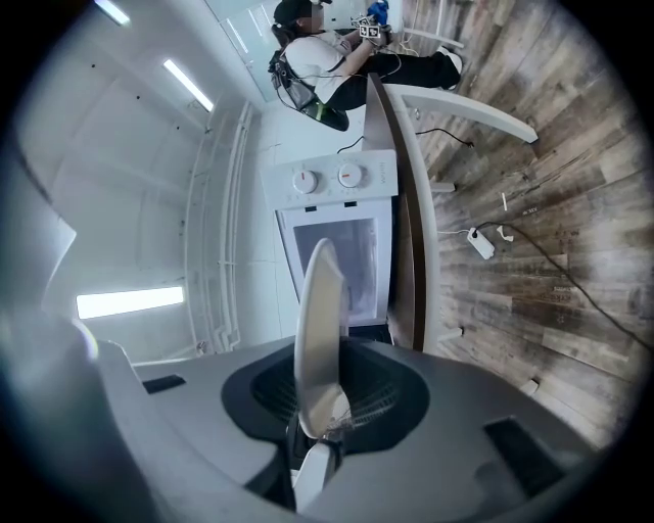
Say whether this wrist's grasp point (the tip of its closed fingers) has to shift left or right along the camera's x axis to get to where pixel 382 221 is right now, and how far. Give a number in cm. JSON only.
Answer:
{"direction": "right", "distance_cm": 11.7}

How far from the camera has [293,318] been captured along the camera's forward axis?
8.354 feet

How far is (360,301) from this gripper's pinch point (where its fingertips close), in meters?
0.413

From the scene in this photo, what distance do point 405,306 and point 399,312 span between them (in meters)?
0.044

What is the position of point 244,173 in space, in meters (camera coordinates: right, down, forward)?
(-1.712, -1.758, 2.710)

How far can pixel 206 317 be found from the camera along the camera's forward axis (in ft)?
7.062

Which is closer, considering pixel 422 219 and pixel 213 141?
pixel 422 219

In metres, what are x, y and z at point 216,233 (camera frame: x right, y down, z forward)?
(-2.028, -0.457, 2.423)

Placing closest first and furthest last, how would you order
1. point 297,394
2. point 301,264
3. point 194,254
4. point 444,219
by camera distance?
point 297,394
point 301,264
point 444,219
point 194,254

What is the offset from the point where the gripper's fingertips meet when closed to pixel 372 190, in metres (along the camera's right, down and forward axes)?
(0.083, -0.169, 0.139)

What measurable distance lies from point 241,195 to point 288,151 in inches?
49.74

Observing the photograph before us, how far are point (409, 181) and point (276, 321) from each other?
286.0 centimetres

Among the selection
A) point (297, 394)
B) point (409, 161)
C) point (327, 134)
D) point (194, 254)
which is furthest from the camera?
point (327, 134)

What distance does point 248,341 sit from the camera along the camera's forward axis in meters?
2.616

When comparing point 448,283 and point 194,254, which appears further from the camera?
point 194,254

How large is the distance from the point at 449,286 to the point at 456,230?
489 mm

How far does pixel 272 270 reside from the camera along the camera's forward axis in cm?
261.5

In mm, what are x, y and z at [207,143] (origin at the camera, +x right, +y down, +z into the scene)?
(-2427, -2329, 2204)

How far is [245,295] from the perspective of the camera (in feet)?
8.683

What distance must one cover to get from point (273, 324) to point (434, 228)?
289.0cm

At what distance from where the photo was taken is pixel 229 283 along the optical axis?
7.463 feet

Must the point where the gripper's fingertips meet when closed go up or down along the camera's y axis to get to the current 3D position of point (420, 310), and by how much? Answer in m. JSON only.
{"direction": "down", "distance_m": 0.043}

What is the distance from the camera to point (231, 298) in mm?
2271

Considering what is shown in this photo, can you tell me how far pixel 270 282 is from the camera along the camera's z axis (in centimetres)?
261.3

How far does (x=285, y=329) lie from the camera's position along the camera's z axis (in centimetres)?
255.5

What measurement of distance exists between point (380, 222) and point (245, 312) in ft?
10.068

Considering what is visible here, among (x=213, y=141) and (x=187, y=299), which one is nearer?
(x=187, y=299)
